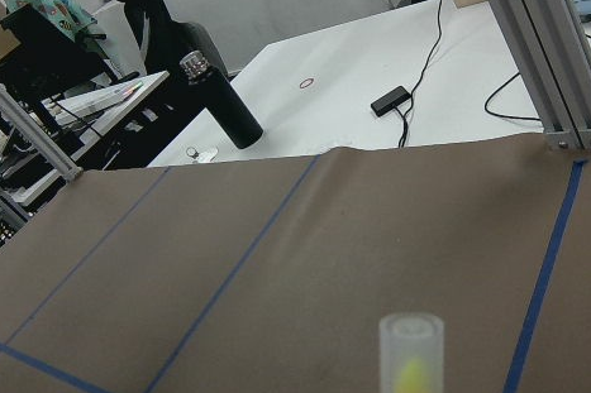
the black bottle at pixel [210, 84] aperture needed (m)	0.07
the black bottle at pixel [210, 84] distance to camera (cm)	120
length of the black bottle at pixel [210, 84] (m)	0.23
